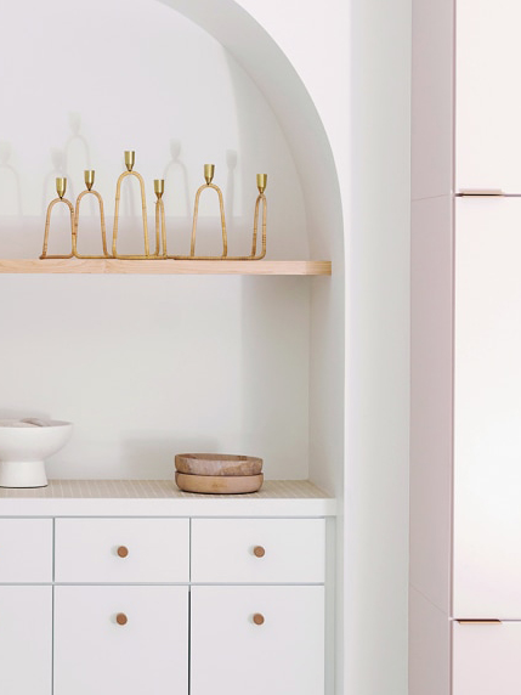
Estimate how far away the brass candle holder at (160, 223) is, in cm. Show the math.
Endpoints: (159, 179), (161, 258)
Actual size ≈ 21.7 cm
Apparent size = sqrt((161 - 159)^2 + (258 - 179)^2) = 79 px
Focal length ≈ 1240 px
Distance = focal length * actual size / apparent size = 1240 * 21.7 / 79 = 340.6 cm
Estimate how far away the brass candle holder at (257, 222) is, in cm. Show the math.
Endpoints: (265, 173), (257, 260)
Actual size ≈ 24.0 cm
Apparent size = sqrt((265 - 257)^2 + (260 - 173)^2) = 87 px
Distance = focal length * actual size / apparent size = 1240 * 24.0 / 87 = 342.1 cm
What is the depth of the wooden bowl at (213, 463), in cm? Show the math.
Endpoints: (174, 464), (262, 464)
Actual size ≈ 23.1 cm
Apparent size = 262 - 174 = 88 px
Distance = focal length * actual size / apparent size = 1240 * 23.1 / 88 = 325.5 cm
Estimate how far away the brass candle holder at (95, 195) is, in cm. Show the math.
Endpoints: (84, 170), (92, 258)
Actual size ≈ 23.5 cm
Apparent size = sqrt((92 - 84)^2 + (258 - 170)^2) = 88 px
Distance = focal length * actual size / apparent size = 1240 * 23.5 / 88 = 331.1 cm
